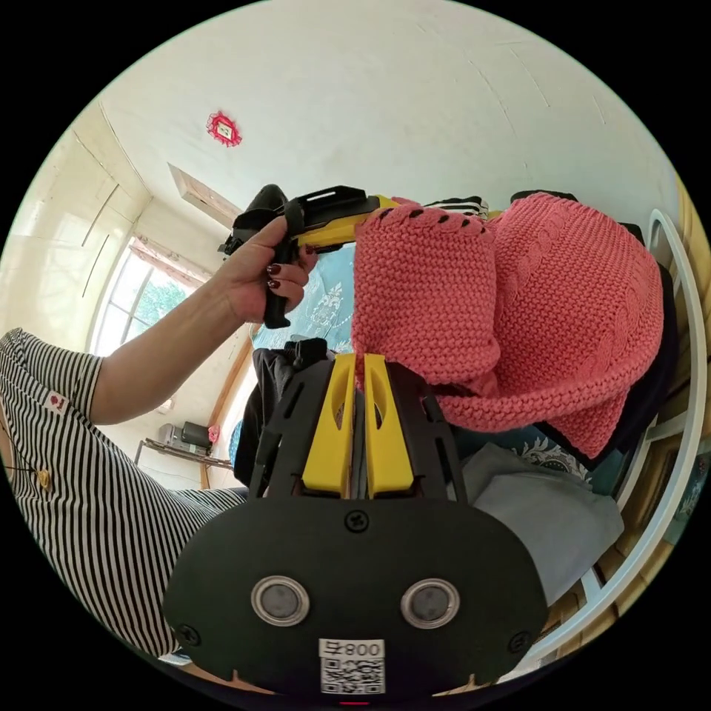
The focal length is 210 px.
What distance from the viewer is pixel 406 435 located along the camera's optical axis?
74mm

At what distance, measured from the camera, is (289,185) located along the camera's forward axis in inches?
32.04

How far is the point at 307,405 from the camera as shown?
0.273 feet

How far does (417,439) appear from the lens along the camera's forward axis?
0.072 m

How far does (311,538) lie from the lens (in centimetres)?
4.0

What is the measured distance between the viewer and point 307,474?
0.198ft

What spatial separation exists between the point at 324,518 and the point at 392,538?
0.019 metres

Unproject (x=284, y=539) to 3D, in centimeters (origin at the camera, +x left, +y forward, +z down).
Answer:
(1.9, 3.9, 4.5)

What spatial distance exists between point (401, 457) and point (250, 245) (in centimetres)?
20.7

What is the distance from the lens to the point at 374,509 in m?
0.047

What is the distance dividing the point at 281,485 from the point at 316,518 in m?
0.018

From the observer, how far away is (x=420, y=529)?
0.042 m

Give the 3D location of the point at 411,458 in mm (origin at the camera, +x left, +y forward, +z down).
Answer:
(-18, 66, 34)

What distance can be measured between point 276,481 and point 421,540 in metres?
0.046

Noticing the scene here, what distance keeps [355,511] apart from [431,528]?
0.069 ft

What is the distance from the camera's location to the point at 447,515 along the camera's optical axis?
0.045m

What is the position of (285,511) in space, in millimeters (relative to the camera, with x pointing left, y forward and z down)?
(20, 45, 40)
